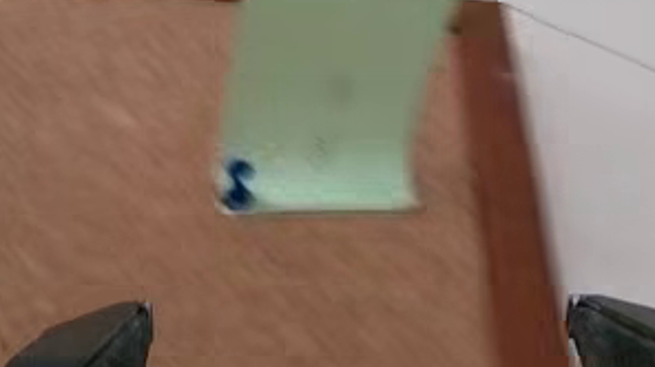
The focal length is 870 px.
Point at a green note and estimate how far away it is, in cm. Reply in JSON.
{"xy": [341, 27], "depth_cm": 20.0}
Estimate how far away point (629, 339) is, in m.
0.088
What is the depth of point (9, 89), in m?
0.235
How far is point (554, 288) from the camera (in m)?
0.212
